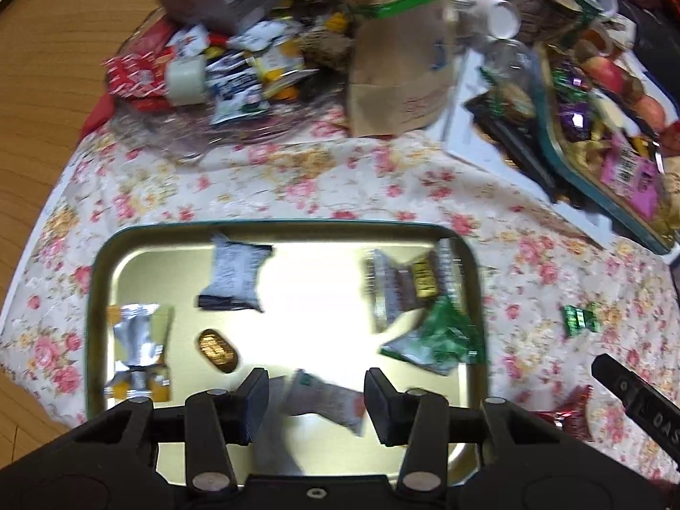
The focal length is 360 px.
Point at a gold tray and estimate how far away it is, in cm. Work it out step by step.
Pixel: (315, 323)
Endpoints: (283, 221), (286, 375)
Apparent size = sqrt((286 - 283)^2 + (375 - 221)^2) = 154 px
Actual size: about 11.7 cm
Distance = focal length * actual size / apparent size = 360 * 11.7 / 154 = 27.4 cm
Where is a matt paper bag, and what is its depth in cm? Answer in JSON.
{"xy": [400, 76], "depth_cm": 25.3}
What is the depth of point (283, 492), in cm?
5.7
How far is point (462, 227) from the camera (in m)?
0.30
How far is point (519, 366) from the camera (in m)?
0.29
